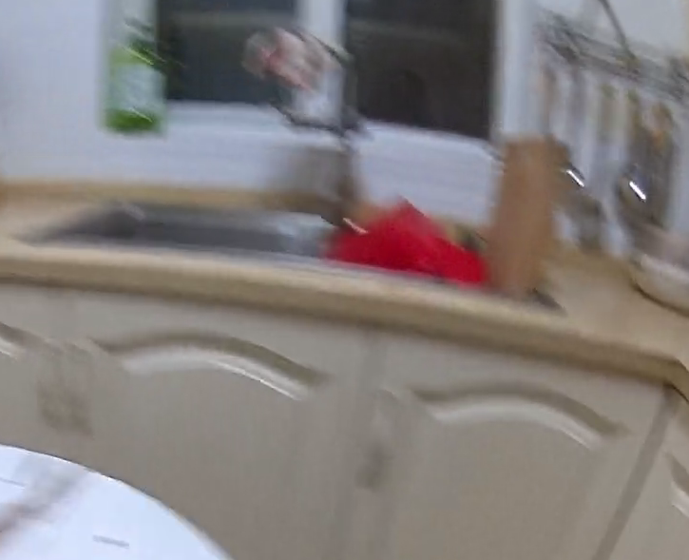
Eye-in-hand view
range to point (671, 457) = 30.8 inches
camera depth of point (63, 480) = 12.7 inches
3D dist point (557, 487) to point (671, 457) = 7.4 inches
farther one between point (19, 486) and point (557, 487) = point (557, 487)
